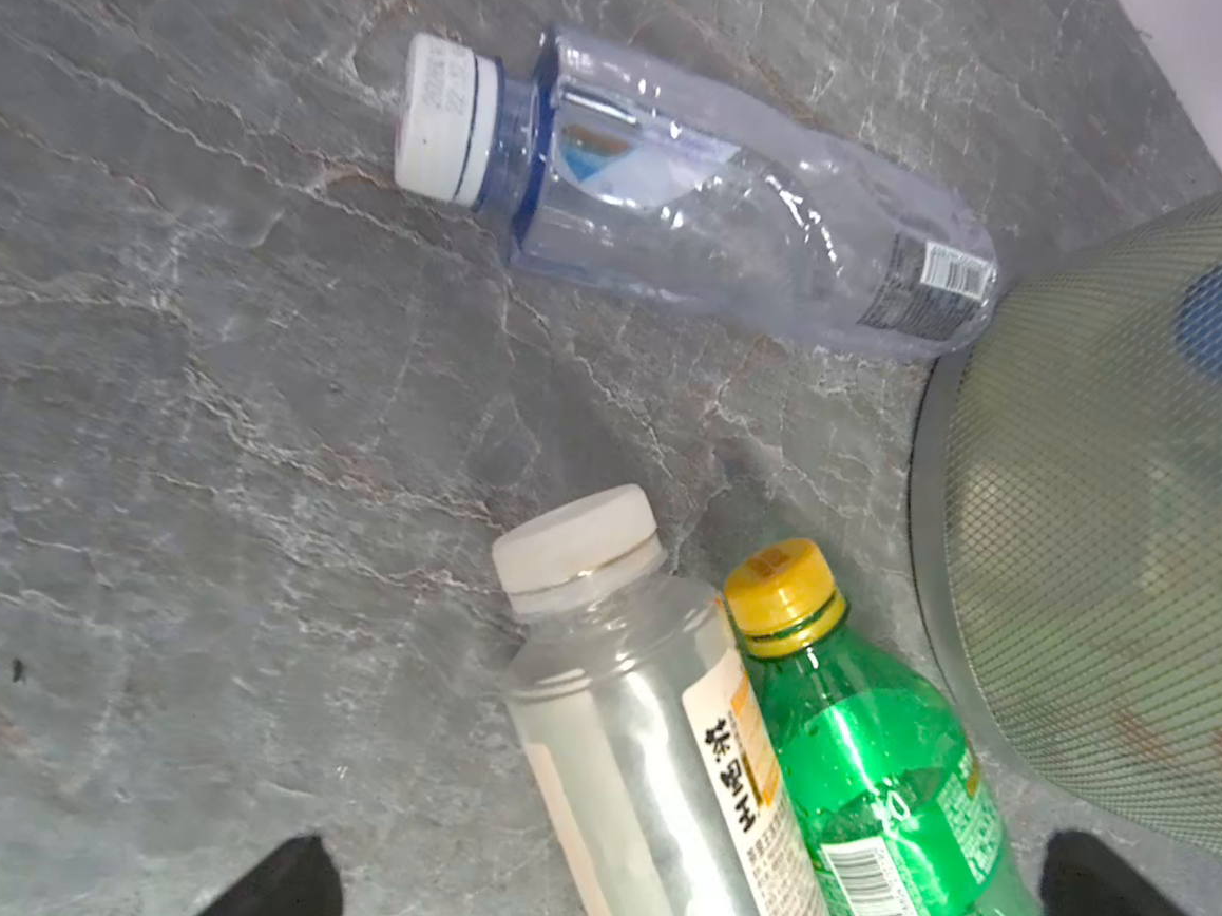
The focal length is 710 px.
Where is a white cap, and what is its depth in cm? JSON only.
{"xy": [453, 78], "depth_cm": 15.6}
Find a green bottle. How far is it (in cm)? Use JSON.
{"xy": [931, 904], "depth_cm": 18.9}
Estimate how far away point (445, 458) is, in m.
0.19
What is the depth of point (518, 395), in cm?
20.3
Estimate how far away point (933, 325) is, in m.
0.22
